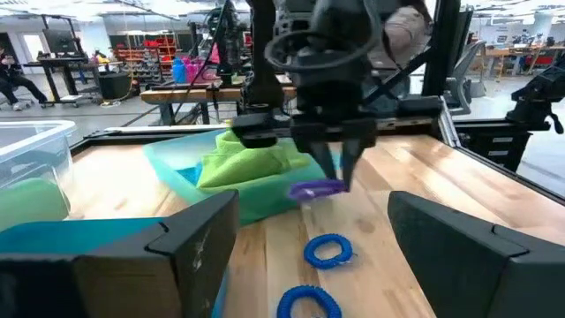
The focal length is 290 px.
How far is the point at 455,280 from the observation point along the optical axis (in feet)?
0.233

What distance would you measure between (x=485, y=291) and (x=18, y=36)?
17.372 ft

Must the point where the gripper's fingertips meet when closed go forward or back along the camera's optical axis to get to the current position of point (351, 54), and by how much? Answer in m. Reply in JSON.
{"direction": "forward", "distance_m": 0.143}

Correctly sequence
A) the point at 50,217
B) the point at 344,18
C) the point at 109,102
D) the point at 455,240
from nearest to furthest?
the point at 455,240 → the point at 344,18 → the point at 50,217 → the point at 109,102

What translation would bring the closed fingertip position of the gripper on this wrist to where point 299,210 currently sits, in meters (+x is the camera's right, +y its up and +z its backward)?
(0.010, -0.046, -0.282)

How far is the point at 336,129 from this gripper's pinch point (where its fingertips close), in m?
0.182

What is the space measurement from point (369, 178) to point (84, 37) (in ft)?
15.363

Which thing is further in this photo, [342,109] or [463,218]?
[342,109]

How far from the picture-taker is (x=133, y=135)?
2.336ft

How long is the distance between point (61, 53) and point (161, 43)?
4.285 feet

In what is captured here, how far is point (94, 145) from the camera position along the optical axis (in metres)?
0.684

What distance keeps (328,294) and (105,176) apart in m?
0.481

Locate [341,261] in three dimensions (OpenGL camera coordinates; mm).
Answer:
(58, -101, -294)

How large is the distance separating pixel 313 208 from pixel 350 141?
14.6 centimetres

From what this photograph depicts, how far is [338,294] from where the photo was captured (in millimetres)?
259

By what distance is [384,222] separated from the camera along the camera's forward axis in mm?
366

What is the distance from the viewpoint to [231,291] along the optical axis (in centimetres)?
26.3

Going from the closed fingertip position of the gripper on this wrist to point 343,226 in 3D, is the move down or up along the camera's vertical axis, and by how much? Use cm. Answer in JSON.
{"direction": "down", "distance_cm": 6.1}

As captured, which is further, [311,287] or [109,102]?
[109,102]

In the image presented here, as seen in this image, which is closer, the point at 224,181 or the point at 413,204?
the point at 413,204

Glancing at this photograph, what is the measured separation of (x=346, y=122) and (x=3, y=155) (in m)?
0.347

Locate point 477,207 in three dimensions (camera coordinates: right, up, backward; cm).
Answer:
(26.8, -6.1, -39.4)

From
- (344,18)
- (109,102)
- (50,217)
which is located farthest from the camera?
(109,102)

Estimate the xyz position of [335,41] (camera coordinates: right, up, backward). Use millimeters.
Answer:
(45, 107, -252)

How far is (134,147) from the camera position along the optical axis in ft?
2.184

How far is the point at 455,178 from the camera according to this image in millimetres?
477

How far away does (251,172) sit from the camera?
376mm
